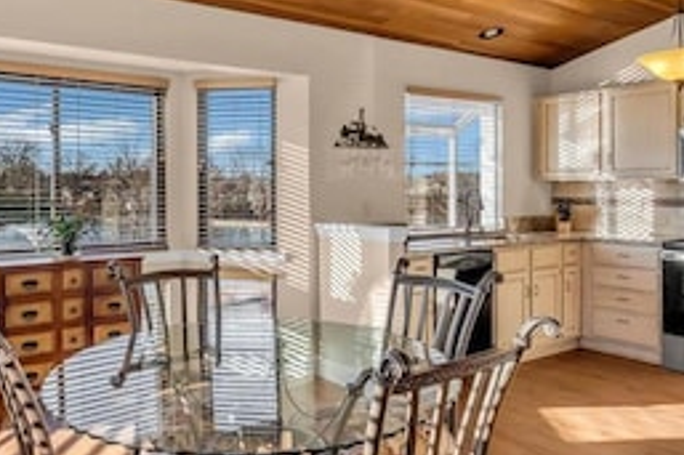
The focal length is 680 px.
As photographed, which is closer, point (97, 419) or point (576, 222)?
point (97, 419)

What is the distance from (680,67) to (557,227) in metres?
2.48

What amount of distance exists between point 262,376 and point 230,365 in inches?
7.2

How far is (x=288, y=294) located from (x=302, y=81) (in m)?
1.48

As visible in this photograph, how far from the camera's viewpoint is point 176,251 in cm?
459

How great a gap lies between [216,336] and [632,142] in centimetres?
397

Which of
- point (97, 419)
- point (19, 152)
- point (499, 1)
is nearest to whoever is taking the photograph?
point (97, 419)

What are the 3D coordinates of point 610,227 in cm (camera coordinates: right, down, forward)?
(218, -3, 604)

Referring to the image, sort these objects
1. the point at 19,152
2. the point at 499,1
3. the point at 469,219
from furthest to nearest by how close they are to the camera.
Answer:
the point at 469,219 → the point at 499,1 → the point at 19,152

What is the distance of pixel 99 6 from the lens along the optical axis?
3.60 meters

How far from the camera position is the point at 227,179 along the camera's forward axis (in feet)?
15.5

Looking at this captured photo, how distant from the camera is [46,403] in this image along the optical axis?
2093 millimetres

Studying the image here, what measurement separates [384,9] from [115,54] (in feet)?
6.02

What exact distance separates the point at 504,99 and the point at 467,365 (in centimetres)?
485

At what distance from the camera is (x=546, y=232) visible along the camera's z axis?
621cm

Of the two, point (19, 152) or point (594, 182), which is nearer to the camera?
point (19, 152)

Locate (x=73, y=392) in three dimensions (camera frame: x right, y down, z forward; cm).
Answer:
(-88, 53, 216)

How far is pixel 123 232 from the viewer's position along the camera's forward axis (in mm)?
4443

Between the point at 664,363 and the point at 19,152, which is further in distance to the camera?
the point at 664,363

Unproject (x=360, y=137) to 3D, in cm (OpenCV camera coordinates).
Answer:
(9, -66, 486)

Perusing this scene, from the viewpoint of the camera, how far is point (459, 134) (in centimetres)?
583

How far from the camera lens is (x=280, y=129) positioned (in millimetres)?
4734

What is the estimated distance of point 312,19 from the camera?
456 cm
